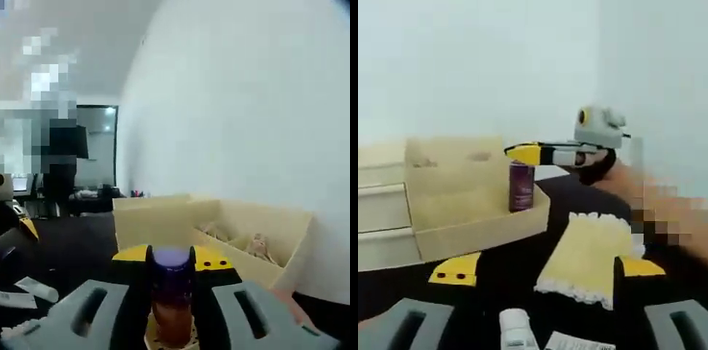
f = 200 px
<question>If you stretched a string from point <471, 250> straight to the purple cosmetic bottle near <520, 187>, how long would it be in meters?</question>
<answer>0.122</answer>
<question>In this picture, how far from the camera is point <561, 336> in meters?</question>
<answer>0.151</answer>
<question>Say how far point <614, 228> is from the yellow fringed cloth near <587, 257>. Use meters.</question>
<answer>0.088</answer>
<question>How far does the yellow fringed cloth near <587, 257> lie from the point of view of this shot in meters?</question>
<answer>0.257</answer>
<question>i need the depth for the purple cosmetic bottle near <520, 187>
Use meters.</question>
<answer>0.320</answer>
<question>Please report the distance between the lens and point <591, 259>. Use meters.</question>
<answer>0.250</answer>
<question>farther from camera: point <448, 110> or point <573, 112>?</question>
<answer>point <573, 112></answer>
